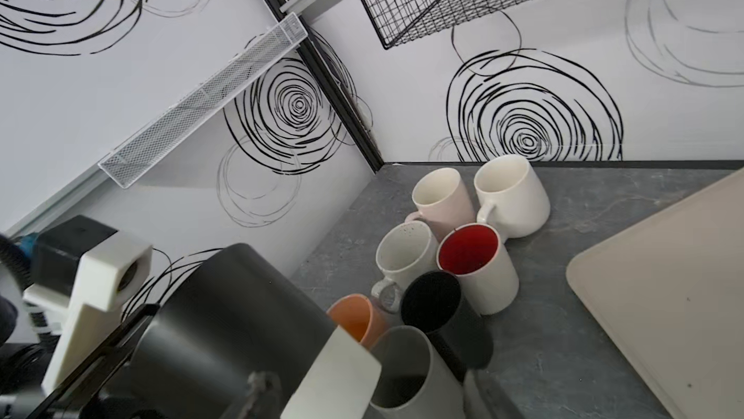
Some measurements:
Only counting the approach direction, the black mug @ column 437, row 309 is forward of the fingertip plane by 27.7 cm.
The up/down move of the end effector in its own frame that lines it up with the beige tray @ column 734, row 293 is 14.7 cm down.
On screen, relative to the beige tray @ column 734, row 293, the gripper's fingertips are lower.
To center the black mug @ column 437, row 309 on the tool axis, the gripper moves 8.9 cm right and 24.8 cm down.
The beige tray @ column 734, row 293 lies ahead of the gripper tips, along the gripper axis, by 19.1 cm.
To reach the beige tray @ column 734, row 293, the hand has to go right.
